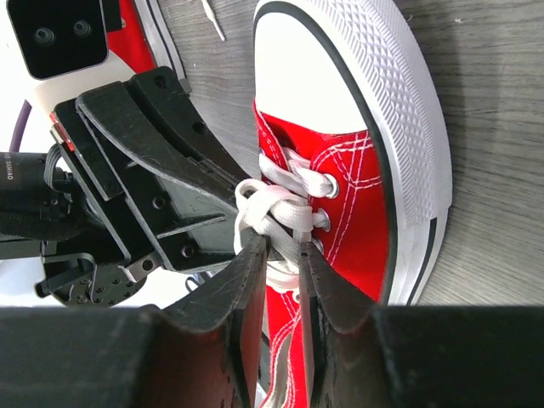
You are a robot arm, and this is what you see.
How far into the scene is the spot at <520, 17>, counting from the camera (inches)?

approximately 3.9 in

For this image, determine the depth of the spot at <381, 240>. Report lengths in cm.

approximately 13.4 cm

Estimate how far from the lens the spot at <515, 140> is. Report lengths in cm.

approximately 11.2 cm

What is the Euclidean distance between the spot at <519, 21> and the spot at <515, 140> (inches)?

approximately 1.4 in

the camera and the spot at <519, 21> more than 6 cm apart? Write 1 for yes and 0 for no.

1

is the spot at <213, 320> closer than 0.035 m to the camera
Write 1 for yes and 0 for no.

0

